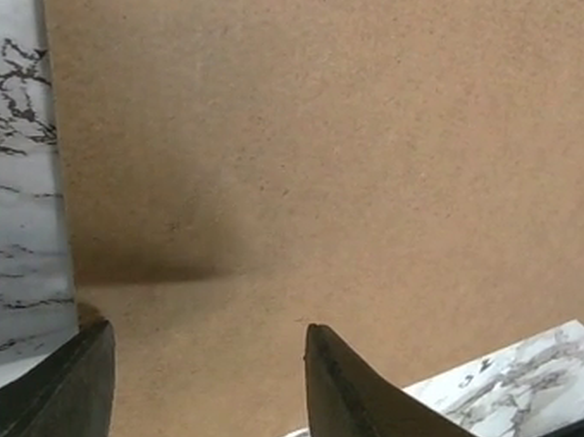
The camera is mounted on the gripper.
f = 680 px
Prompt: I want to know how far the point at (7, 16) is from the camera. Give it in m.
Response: Approximately 0.099 meters.

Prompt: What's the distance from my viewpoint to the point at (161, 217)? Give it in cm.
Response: I'd say 13.8 centimeters.

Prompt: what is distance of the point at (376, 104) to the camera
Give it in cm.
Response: Around 15.2 centimeters.

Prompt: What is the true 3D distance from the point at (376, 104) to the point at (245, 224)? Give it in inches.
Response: roughly 1.5 inches

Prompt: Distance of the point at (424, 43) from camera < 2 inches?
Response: No.

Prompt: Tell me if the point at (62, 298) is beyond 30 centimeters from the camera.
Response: No.

